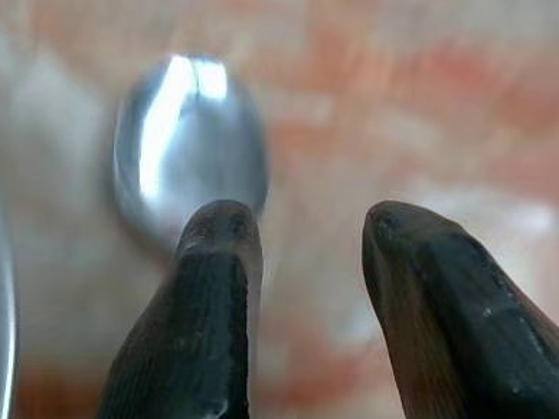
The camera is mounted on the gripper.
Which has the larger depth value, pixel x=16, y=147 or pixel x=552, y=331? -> Pixel x=16, y=147.
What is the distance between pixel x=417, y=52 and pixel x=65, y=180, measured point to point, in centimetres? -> Approximately 12.3cm.
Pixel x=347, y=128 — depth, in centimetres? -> Approximately 16.7cm.
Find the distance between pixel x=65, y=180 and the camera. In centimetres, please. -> Approximately 13.8cm.
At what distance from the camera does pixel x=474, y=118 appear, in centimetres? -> Approximately 17.9cm.
